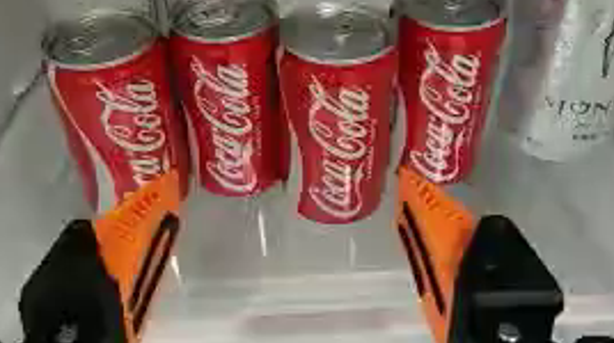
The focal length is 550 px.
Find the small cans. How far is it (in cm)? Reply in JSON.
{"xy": [342, 122], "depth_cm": 24.2}
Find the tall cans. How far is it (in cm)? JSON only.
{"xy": [608, 19], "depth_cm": 25.4}
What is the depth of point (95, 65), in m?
0.23
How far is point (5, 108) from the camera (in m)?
0.36
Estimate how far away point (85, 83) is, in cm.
23.3
